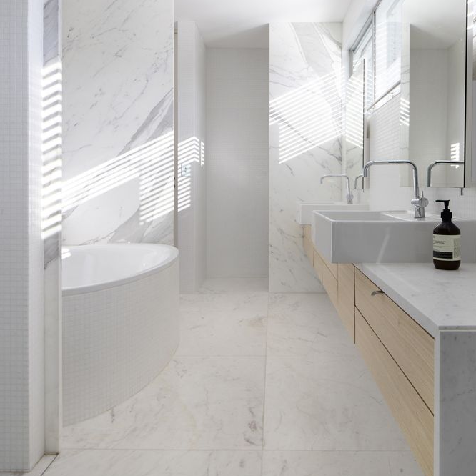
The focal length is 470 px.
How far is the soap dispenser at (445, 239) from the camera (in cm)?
141.6
